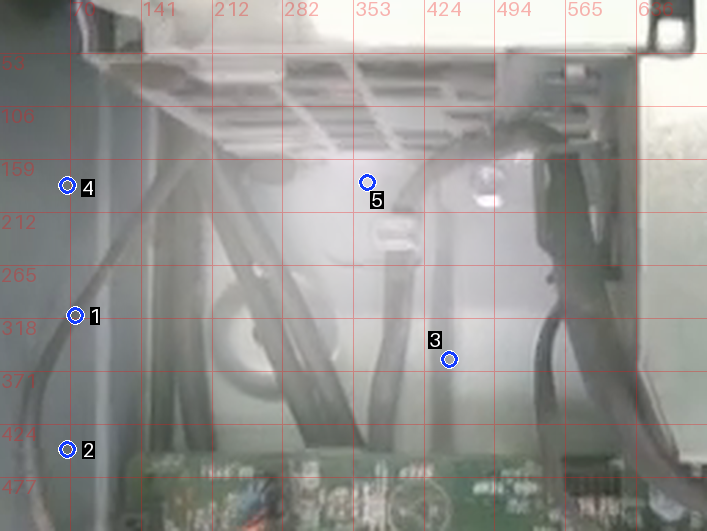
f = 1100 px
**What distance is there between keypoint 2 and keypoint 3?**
about 7.9 cm

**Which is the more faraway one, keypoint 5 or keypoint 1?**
keypoint 5

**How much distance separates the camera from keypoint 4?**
about 20.8 cm

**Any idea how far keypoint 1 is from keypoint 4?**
about 2.6 cm

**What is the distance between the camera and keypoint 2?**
about 20.8 cm

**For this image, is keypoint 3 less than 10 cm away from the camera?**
nope

